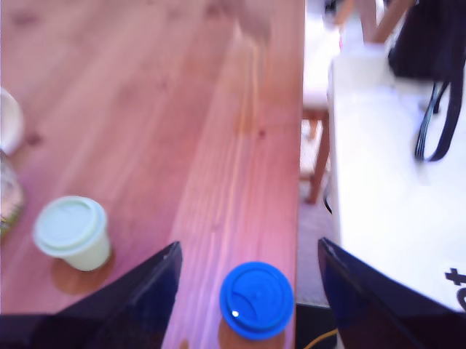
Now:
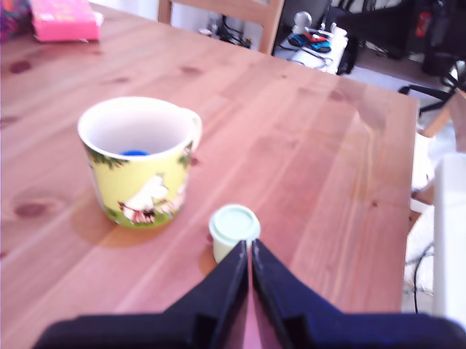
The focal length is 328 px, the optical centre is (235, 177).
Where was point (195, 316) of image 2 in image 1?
on the gripper
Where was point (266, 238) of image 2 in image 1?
[137, 215]
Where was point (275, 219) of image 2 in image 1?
[147, 186]
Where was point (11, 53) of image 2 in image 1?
out of view
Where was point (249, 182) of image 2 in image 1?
[111, 148]
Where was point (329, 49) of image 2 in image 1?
out of view
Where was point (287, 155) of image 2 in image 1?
[157, 101]
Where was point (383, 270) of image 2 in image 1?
[275, 210]
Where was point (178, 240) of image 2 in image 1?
[20, 253]
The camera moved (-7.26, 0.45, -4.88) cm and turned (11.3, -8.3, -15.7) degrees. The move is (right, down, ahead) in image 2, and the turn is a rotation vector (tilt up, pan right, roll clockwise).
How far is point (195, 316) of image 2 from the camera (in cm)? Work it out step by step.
Same point in image 1: it moves with the camera, so can't triangulate
Estimated depth ≈ 5.4 cm
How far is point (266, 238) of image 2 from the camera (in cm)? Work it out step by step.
Same point in image 1: (137, 215)
Lens distortion: small
With the camera's turn undone = (137, 215) rotated by (-11.3, 8.3, 15.7) degrees = (169, 258)
Parallax in x = 169 - 266 = -97 px
Pixels from centre = 169 - 235 = -66 px
Depth = (focal length × move right - pixels from centre × move ahead) / parallax = (328 × (-7.26) - (-66) × (-4.88)) / (-97) = (-2381.28 - 322.08) / (-97) = -2703.36 / (-97) = 27.9 cm
